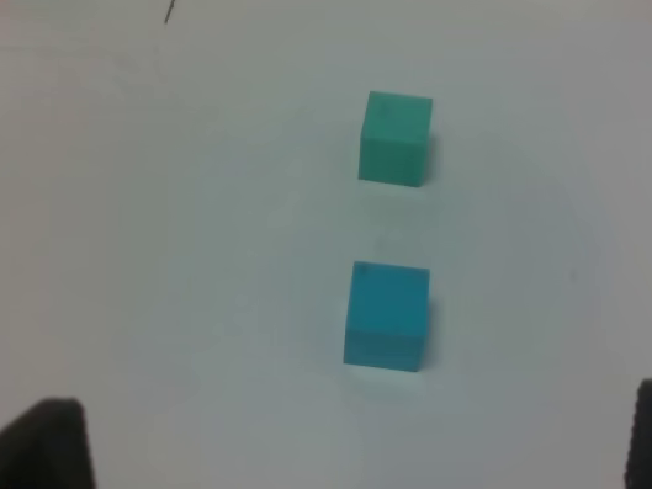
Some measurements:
What's the depth to the surface at x=295, y=185? Answer in a sentence.
Answer: It's 48.9 cm away.
is the surface at x=239, y=170 behind the surface at x=194, y=450 depth-wise
Write 1 for yes and 0 for no.
Answer: 1
does the surface at x=544, y=170 sit further than 30 cm away from the lens
Write 1 for yes and 0 for no.
Answer: 1
The surface at x=607, y=109 — depth? Tell me briefly.
Answer: 54.4 cm, roughly.
